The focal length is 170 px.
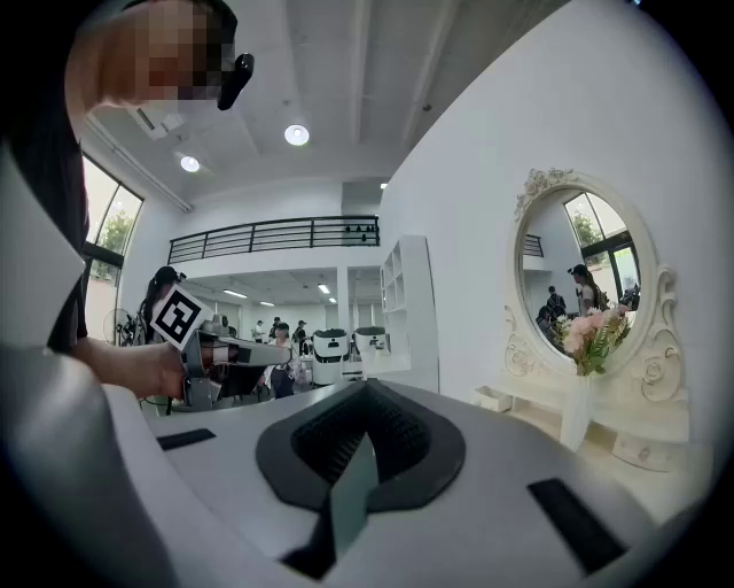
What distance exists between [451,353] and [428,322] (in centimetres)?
31.1

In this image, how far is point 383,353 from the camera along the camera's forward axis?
73.49 inches

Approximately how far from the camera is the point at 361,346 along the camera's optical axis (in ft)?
8.10

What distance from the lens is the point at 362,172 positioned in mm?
3934

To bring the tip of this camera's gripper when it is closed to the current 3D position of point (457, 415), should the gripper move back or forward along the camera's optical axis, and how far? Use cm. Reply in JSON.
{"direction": "back", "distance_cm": 4.2}

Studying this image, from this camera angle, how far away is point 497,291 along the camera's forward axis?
717 mm

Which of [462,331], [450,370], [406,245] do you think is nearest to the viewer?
[462,331]

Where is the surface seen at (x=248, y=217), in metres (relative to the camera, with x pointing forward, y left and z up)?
(3.676, 3.047, 1.983)

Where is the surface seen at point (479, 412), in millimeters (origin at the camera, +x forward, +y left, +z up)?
(63, -52, -54)

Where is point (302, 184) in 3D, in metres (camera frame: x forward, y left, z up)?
(3.956, 1.742, 2.937)

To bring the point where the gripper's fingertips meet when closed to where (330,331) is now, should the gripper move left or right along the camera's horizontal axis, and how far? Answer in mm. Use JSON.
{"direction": "left", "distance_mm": 569}

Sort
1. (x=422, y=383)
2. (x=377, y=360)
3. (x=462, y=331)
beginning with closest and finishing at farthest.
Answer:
(x=462, y=331)
(x=422, y=383)
(x=377, y=360)

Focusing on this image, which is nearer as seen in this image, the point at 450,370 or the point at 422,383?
the point at 450,370

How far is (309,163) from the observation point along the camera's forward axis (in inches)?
147.66

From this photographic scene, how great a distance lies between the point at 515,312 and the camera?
0.57 meters

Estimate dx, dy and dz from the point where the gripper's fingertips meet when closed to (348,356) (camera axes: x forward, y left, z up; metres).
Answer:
(2.420, 0.298, -0.867)

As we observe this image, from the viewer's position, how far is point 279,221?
3.60 meters

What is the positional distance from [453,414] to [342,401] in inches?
2.19

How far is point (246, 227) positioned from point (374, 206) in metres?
3.32

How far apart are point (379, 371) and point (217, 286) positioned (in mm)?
5150

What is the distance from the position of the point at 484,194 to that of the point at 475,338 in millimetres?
775

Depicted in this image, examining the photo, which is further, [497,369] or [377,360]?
[377,360]

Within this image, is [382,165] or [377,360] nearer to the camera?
[377,360]

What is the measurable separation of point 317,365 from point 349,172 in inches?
175.35

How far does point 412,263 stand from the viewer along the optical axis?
56.33 inches

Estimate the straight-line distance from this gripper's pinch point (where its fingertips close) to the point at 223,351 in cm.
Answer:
19.5

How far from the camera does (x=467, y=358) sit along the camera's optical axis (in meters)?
0.95
